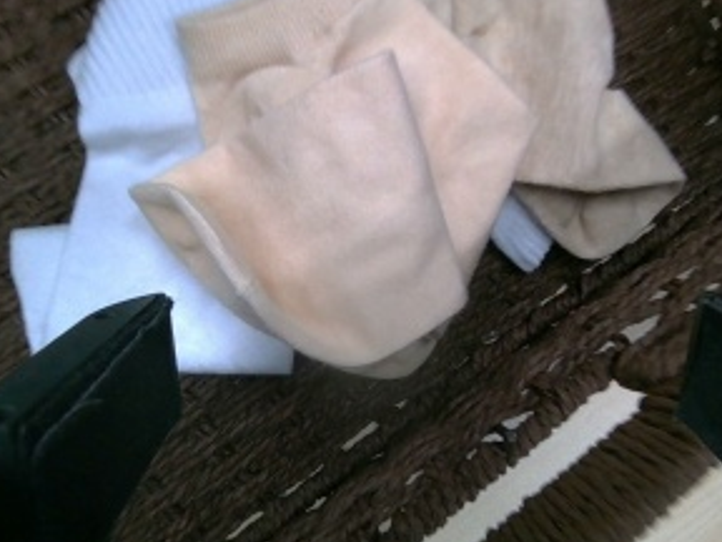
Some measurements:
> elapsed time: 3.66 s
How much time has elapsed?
3.66 seconds
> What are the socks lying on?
The socks are lying on a dark brown woven surface.
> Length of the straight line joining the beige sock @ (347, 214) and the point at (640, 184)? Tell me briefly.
Approximately 114 mm.
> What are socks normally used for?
Socks are worn on the feet to keep them warm and comfortable.
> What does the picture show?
Beige and white socks lie on a dark brown woven surface, with dark gripper jaws at the edges of the view.
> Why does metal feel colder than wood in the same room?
Metal conducts heat away from your skin faster than wood does.
